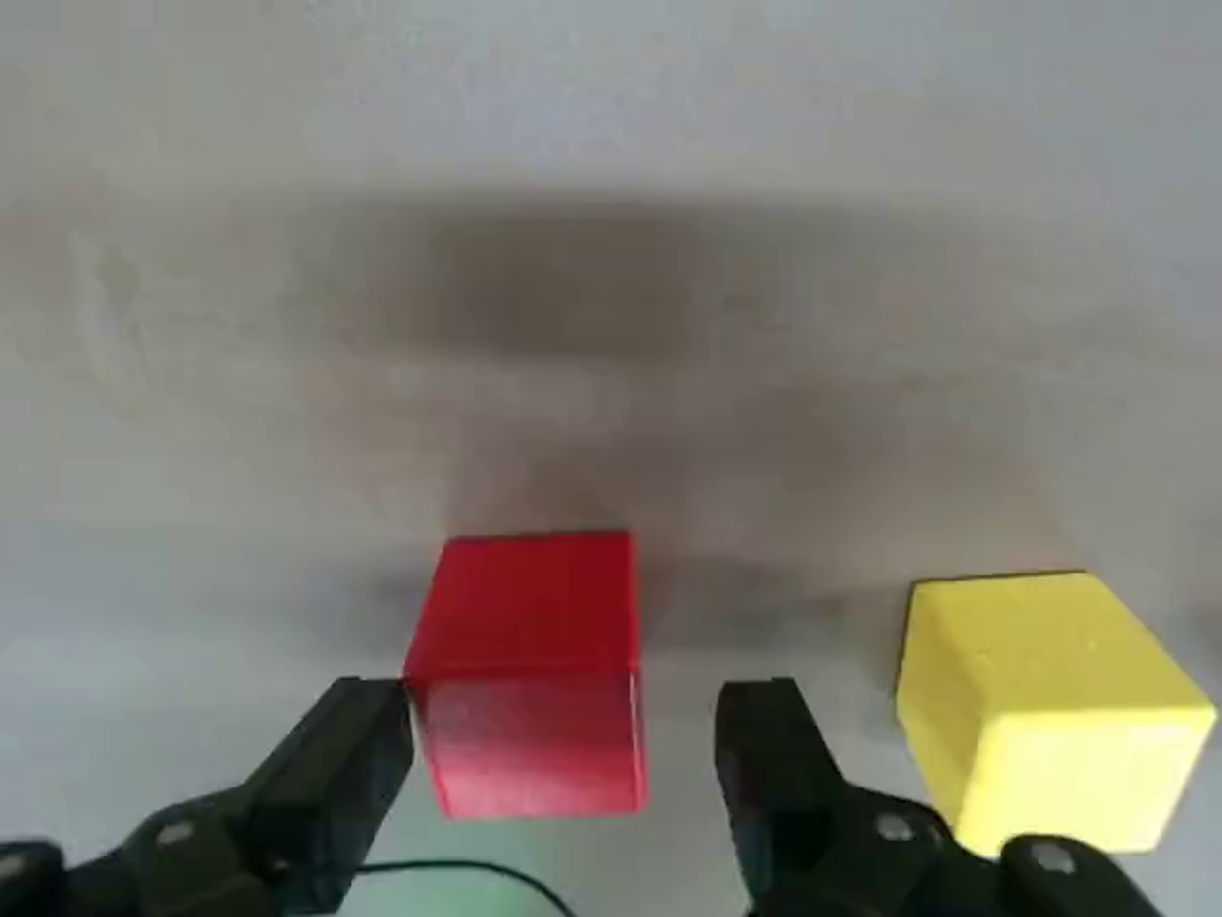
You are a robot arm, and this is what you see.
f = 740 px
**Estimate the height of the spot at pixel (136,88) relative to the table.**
It's 0 cm up.

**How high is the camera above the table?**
The camera is at 16 cm.

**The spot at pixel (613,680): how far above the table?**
Its height is 5 cm.

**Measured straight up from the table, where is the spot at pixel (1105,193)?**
It's 0 cm up.

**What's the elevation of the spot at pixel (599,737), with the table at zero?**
Its height is 5 cm.

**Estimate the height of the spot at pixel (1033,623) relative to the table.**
It's 2 cm up.

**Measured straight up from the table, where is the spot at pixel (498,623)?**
Its height is 4 cm.

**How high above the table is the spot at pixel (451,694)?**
Its height is 5 cm.

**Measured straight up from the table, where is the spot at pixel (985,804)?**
Its height is 5 cm.

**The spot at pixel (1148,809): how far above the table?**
It's 5 cm up.

